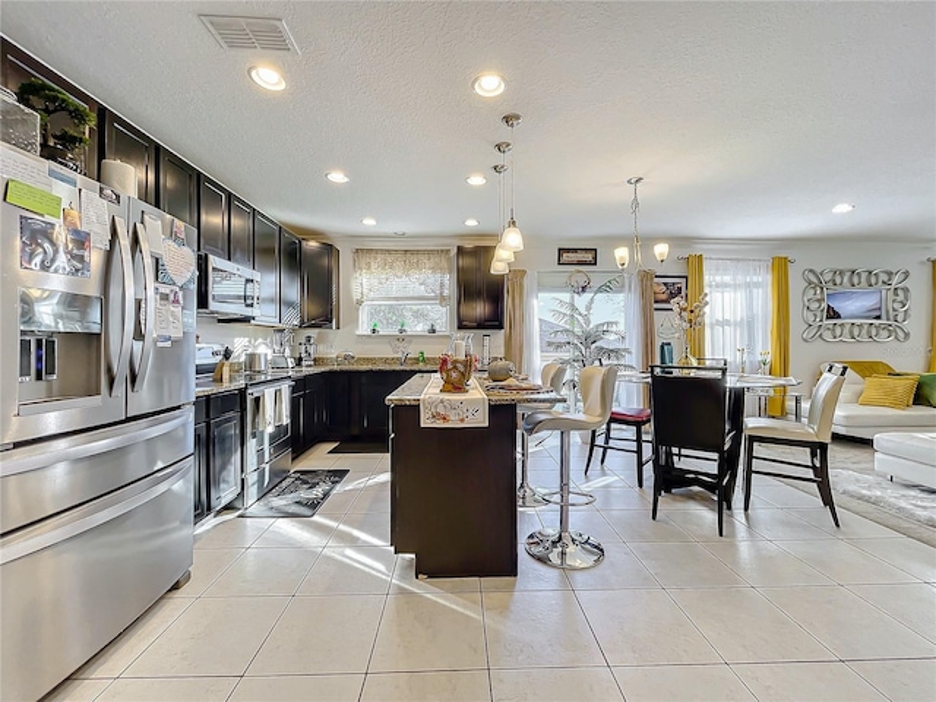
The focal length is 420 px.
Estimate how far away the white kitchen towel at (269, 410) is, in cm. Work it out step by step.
Opposite edges: (268, 388), (268, 432)
Physical size ≈ 34.6 cm
Apparent size = 432 - 388 = 44 px
Depth = focal length * physical size / apparent size = 420 * 34.6 / 44 = 330.3 cm
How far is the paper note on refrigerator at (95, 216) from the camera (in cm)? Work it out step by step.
Opposite edges: (93, 192), (97, 248)
Physical size ≈ 20.6 cm
Apparent size = sqrt((97 - 93)^2 + (248 - 192)^2) = 56 px
Depth = focal length * physical size / apparent size = 420 * 20.6 / 56 = 154.5 cm
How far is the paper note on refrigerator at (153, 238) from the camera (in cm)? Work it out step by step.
Opposite edges: (147, 214), (159, 257)
Physical size ≈ 19.2 cm
Apparent size = sqrt((159 - 147)^2 + (257 - 214)^2) = 45 px
Depth = focal length * physical size / apparent size = 420 * 19.2 / 45 = 179.2 cm
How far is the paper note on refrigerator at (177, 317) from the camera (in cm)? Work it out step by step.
Opposite edges: (176, 288), (177, 340)
Physical size ≈ 23.9 cm
Apparent size = sqrt((177 - 176)^2 + (340 - 288)^2) = 52 px
Depth = focal length * physical size / apparent size = 420 * 23.9 / 52 = 193.0 cm
